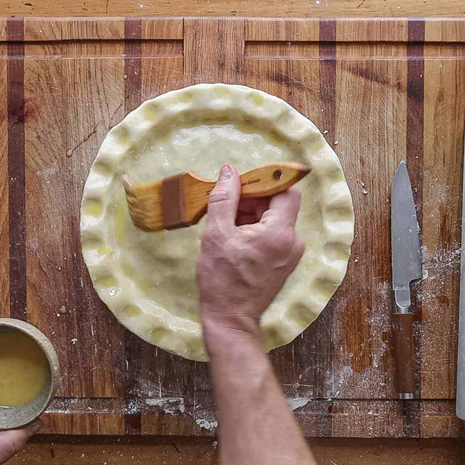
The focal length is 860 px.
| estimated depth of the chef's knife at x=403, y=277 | 88.3 cm |
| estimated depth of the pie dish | 83.4 cm |
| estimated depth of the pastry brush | 76.0 cm |
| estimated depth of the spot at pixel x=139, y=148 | 85.0 cm |
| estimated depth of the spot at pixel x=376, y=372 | 89.9 cm |
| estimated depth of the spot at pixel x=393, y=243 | 88.4 cm |
